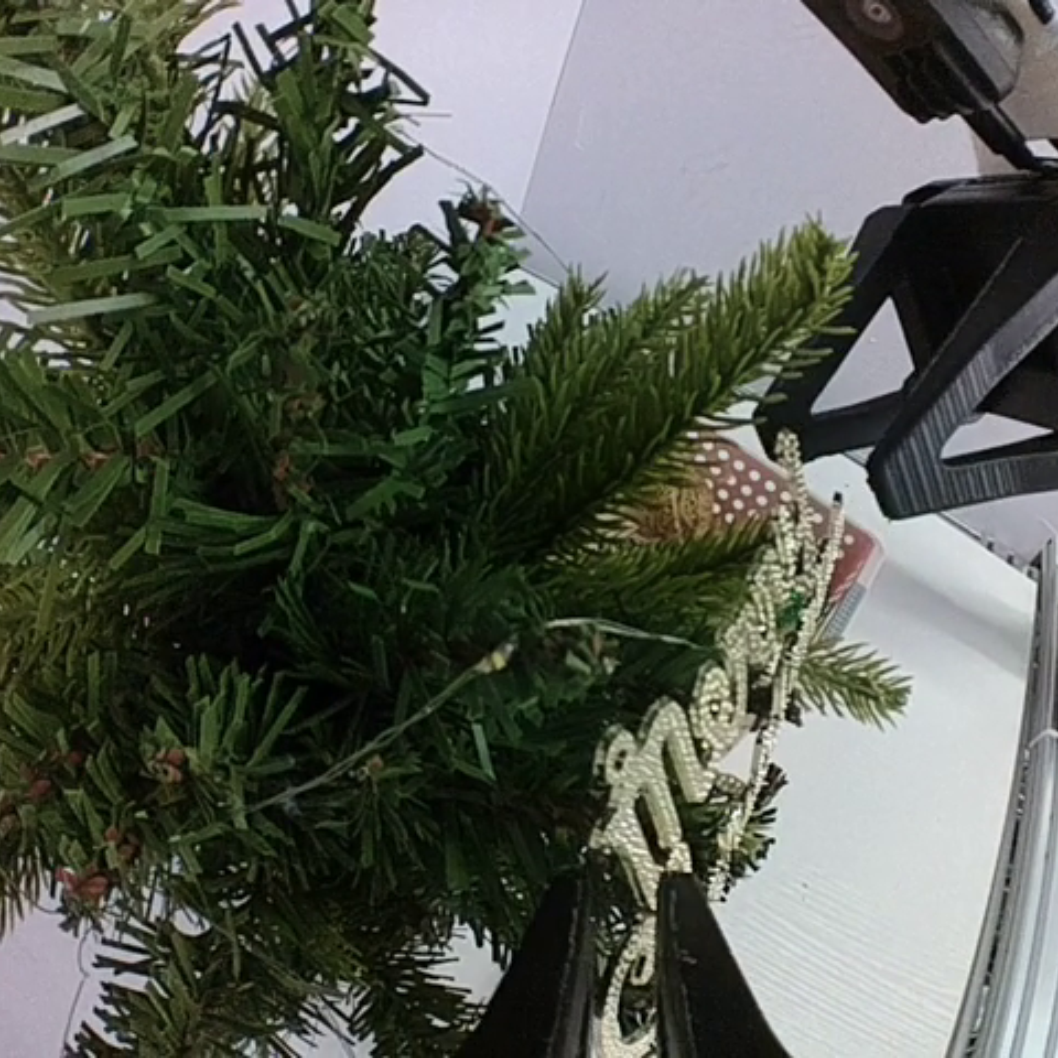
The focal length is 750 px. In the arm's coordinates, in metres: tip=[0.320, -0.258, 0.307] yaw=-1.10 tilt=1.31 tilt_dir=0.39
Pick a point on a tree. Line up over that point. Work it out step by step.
Tree: pixel (309, 611)
Where the gripper would land: (627, 904)
Offset right in the picture: about -0.049 m
Offset up in the picture: about 0.024 m
Picture right, in the arm's axes = (cos(yaw), sin(yaw)) = (cos(-1.10), sin(-1.10)) = (0.454, -0.891)
Picture up, in the arm's axes = (-sin(yaw), cos(yaw)) = (0.891, 0.454)
Move = offset right * picture right + offset up * picture up = -0.049 * (0.454, -0.891) + 0.024 * (0.891, 0.454) = (-0.001, 0.055) m
New position = tip + move = (0.320, -0.258) + (-0.001, 0.055) = (0.319, -0.203) m
Distance to move = sqrt((-0.001)^2 + 0.055^2) = 0.055 m
Already lined up (within 0.02 m)? 0.055 >= 0.02, so no
